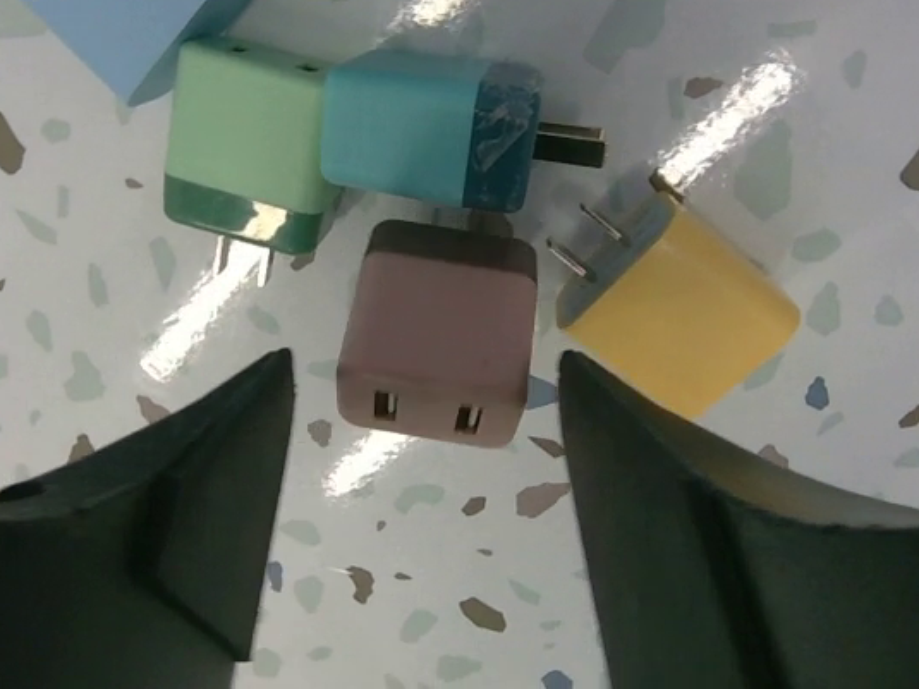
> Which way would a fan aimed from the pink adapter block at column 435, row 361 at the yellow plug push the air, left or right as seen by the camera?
right
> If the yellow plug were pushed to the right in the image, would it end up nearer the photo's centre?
no
